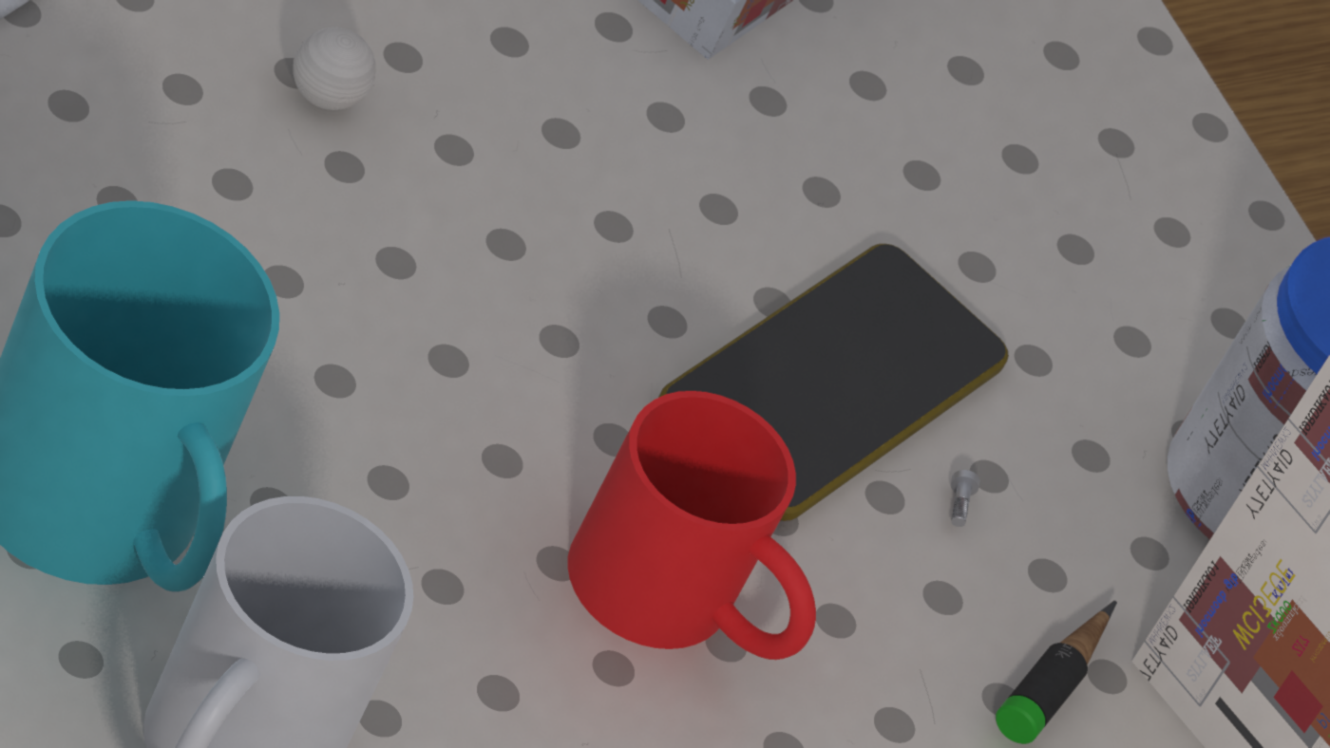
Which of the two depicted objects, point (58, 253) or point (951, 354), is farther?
point (951, 354)

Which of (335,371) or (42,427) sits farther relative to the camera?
(335,371)

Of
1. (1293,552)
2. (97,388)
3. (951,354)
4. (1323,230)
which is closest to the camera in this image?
(97,388)

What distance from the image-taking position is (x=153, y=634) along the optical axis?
2045 mm

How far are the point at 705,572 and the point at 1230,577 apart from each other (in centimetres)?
20.9

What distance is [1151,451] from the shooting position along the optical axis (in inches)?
89.55

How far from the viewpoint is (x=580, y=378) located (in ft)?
7.208

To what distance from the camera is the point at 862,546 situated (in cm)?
218.9

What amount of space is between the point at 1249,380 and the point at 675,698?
274 mm

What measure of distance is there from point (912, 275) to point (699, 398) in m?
0.204

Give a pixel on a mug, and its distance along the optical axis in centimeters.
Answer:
(108,436), 198.7 centimeters

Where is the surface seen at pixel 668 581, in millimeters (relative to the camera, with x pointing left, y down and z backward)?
(-1, 78, -2090)

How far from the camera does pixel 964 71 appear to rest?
2.384 m

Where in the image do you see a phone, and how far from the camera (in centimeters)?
[853, 367], 223.8 centimeters

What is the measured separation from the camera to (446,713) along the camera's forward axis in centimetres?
206.7

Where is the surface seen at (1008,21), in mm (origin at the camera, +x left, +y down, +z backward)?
(-150, -154, -2414)

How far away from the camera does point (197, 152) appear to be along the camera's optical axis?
2207mm

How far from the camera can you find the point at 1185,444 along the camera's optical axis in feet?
7.376

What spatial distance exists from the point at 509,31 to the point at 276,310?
329mm
